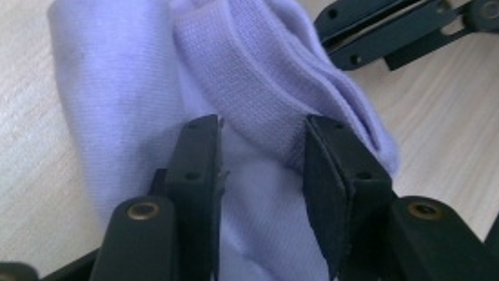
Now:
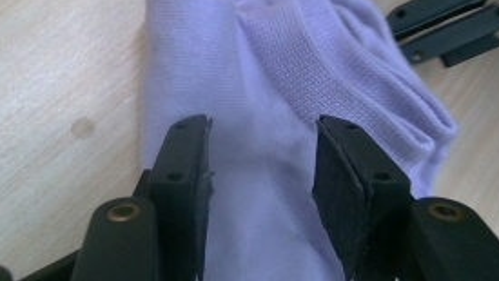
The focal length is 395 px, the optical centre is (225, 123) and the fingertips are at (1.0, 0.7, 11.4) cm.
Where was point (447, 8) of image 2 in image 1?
[383, 4]
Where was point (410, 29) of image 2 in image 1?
[343, 32]
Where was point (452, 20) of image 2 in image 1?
[390, 18]
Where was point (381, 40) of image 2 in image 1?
[309, 47]
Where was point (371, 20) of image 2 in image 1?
[297, 24]
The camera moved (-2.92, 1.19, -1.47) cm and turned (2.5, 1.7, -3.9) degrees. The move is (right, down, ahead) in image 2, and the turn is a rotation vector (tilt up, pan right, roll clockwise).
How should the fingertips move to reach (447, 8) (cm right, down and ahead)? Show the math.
Same point in image 1: (383, 4)
Lens distortion: small
Corrected for the turn = (383, 4) rotated by (-2.5, -1.7, 3.9) degrees = (375, 34)
Disparity in x = 375 - 447 = -72 px
Pixels from centre = 375 - 225 = 150 px
Depth = (focal length × move right - pixels from centre × move ahead) / disparity = (395 × (-2.92) - 150 × (-1.47)) / (-72) = (-1153.4 - (-220.5)) / (-72) = -932.9 / (-72) = 13.0 cm
Right of the camera = (x - centre x) × depth / focal length = (447 - 225) × 13.0 / 395 = 7.3 cm
Down from the camera = (y - centre y) × depth / focal length = (8 - 123) × 13.0 / 395 = -3.8 cm
Offset = (right, down, depth) - fingertips = (7.3, -3.8, 13.0) - (1.0, 0.7, 11.4) = (6.3, -4.5, 1.6) cm
Between the fingers? no
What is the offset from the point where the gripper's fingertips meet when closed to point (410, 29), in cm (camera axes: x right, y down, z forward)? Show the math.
Same point in image 1: (343, 32)
Lens distortion: small
Corrected for the turn = (343, 32) rotated by (-2.5, -1.7, 3.9) degrees = (335, 58)
Disparity in x = 335 - 410 = -75 px
Pixels from centre = 335 - 225 = 110 px
Depth = (focal length × move right - pixels from centre × move ahead) / disparity = (395 × (-2.92) - 110 × (-1.47)) / (-75) = (-1153.4 - (-161.7)) / (-75) = -991.7 / (-75) = 13.2 cm
Right of the camera = (x - centre x) × depth / focal length = (410 - 225) × 13.2 / 395 = 6.2 cm
Down from the camera = (y - centre y) × depth / focal length = (29 - 123) × 13.2 / 395 = -3.1 cm
Offset = (right, down, depth) - fingertips = (6.2, -3.1, 13.2) - (1.0, 0.7, 11.4) = (5.2, -3.8, 1.8) cm
Between the fingers? no
